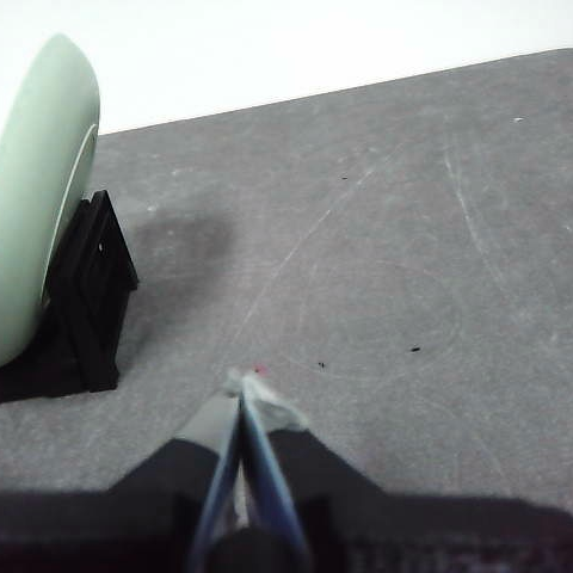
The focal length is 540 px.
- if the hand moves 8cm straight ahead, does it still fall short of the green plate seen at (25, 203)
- yes
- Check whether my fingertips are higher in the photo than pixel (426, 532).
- Yes.
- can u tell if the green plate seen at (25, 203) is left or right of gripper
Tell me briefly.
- Hmm, left.
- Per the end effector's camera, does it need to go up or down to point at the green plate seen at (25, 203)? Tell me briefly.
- Up from the camera's view.
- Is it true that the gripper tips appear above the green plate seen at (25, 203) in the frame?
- No.
